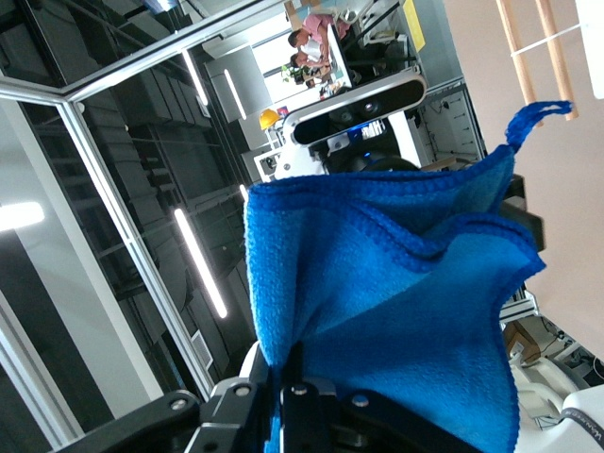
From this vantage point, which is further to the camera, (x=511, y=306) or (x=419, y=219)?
(x=511, y=306)

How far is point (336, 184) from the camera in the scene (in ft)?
0.42

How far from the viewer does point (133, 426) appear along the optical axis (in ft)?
0.33

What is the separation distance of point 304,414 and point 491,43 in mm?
1014

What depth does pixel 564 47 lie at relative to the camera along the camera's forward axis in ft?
2.10

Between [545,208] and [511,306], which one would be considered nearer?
[545,208]

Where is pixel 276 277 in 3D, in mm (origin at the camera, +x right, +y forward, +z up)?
(-10, 128, -17)

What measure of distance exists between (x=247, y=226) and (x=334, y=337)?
0.195 ft

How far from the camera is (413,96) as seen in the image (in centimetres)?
25.7

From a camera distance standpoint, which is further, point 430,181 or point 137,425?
point 430,181

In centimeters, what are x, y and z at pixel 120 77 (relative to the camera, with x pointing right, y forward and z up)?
(-57.6, 113.4, 47.1)

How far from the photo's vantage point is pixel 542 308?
43.84 inches

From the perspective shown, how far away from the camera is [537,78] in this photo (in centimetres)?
72.1

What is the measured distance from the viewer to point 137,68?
44.15 inches

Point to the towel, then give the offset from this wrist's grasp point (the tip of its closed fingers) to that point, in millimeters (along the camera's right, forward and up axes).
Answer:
(396, 310), offset (48, -15, 26)

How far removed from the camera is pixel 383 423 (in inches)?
3.87

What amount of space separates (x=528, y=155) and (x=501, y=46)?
26.3cm

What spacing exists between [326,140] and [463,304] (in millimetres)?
162
